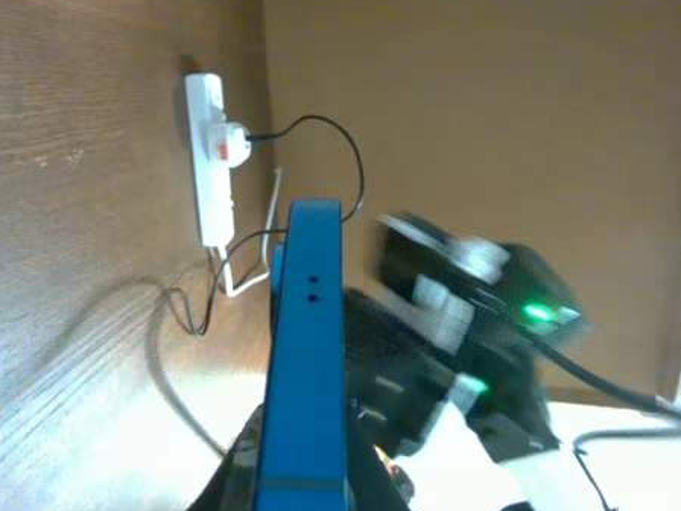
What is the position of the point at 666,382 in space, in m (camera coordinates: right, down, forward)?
(0.644, 0.251, 1.000)

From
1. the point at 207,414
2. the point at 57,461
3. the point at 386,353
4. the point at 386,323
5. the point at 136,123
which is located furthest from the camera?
the point at 207,414

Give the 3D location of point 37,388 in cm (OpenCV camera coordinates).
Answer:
(-20.4, 9.0, 32.0)

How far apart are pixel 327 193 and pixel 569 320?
685mm

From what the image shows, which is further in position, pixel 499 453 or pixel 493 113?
pixel 493 113

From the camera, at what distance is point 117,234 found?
41.8 cm

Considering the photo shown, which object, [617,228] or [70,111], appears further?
[617,228]

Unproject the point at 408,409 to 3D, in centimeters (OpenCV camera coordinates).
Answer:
(4.0, 9.2, 29.5)

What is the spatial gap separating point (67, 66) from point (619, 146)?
87.1cm

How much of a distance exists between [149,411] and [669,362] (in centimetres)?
97.7

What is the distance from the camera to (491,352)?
12.98 inches

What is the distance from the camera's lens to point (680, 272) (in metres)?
0.937

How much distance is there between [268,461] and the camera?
0.230 feet

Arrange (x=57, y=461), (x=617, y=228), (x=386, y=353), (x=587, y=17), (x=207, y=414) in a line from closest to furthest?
1. (x=386, y=353)
2. (x=57, y=461)
3. (x=207, y=414)
4. (x=587, y=17)
5. (x=617, y=228)

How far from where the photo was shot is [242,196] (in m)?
0.768

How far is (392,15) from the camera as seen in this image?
0.863 metres

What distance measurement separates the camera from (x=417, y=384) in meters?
0.293

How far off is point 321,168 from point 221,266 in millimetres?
357

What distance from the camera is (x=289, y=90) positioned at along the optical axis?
0.921 meters

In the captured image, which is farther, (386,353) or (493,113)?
(493,113)

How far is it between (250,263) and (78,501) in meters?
0.485

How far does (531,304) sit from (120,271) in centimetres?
33.1

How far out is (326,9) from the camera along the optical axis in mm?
874
